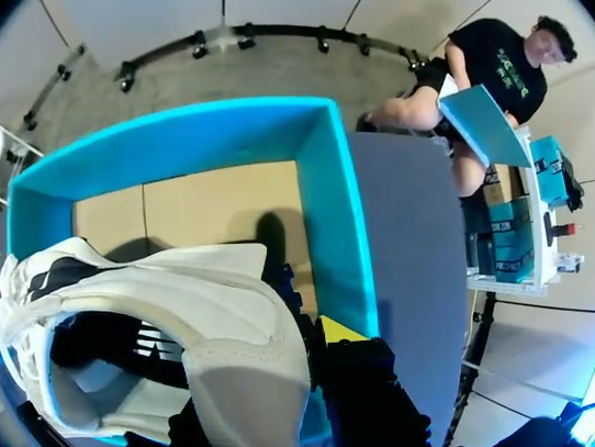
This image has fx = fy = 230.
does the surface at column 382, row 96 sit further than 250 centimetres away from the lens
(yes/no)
no
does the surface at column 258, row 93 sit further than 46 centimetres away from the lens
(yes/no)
yes
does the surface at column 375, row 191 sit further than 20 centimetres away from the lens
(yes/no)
yes
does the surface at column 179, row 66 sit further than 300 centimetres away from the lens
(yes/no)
no
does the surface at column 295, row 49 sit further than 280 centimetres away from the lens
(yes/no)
no
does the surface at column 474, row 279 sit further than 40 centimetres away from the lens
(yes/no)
yes
